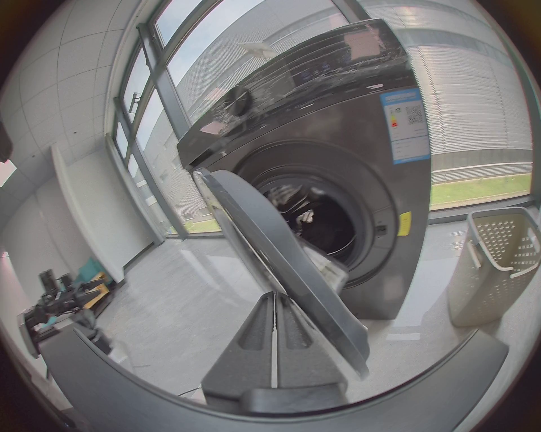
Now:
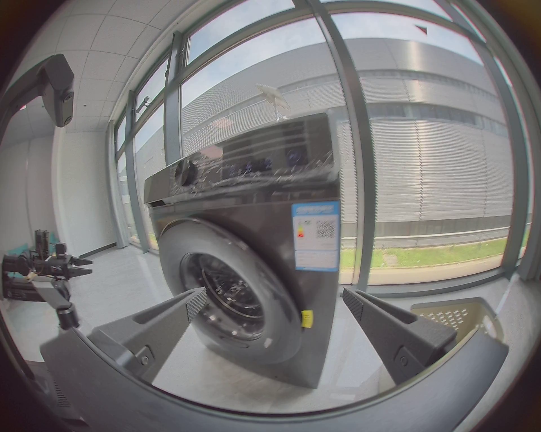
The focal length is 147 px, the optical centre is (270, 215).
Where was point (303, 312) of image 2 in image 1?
[402, 216]
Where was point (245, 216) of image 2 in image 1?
[331, 119]
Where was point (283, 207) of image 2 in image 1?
[374, 98]
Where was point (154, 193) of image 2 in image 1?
[193, 150]
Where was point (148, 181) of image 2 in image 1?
[180, 144]
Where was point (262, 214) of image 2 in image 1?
[351, 111]
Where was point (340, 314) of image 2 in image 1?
hidden
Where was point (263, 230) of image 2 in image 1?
[354, 128]
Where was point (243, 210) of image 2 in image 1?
[328, 112]
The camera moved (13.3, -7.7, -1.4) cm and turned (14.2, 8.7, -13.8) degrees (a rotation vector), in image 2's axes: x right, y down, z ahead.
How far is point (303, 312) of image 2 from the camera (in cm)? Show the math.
In image 1: (402, 216)
Lens distortion: too large to triangulate
Depth ≈ 25.5 cm
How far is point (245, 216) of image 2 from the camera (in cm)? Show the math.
In image 1: (331, 119)
Lens distortion: too large to triangulate
Depth ≈ 25.2 cm
